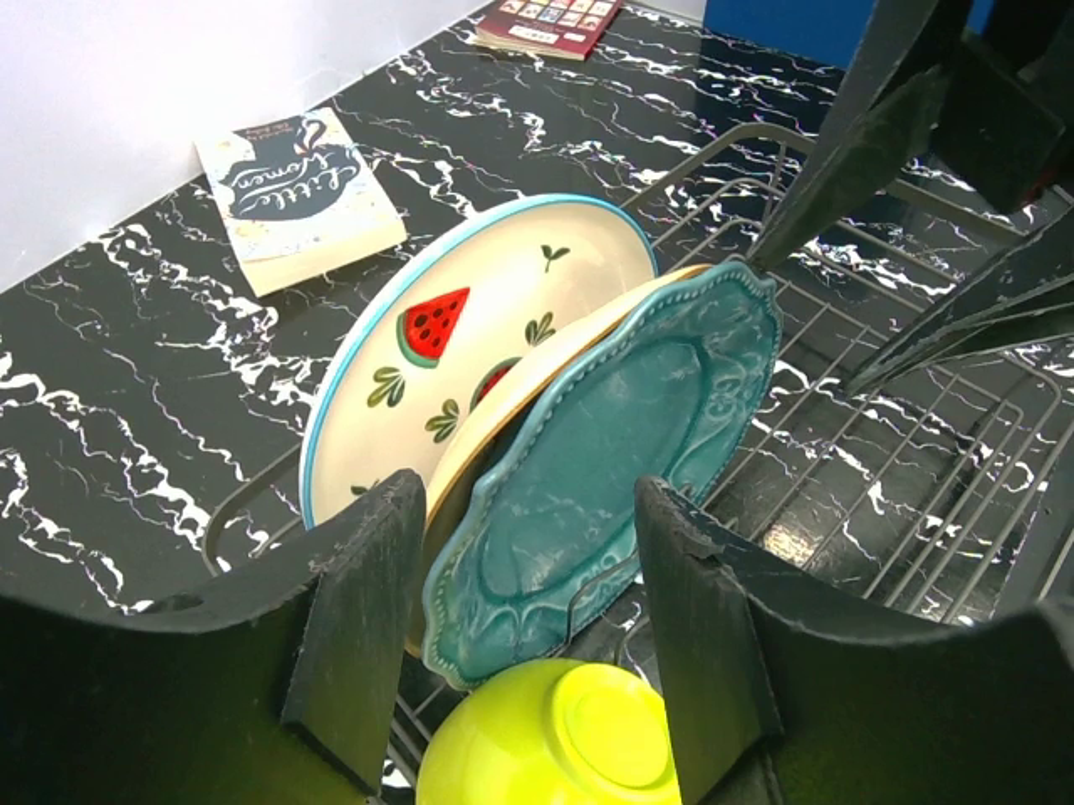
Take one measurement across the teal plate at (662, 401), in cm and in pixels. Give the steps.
Real size ≈ 18.5 cm
Edges: (428, 667), (769, 281)
Apparent size = √((769 − 428)² + (667 − 281)²) = 515 px
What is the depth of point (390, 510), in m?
0.118
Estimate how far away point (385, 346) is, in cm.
23.3
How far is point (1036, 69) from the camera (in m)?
0.187
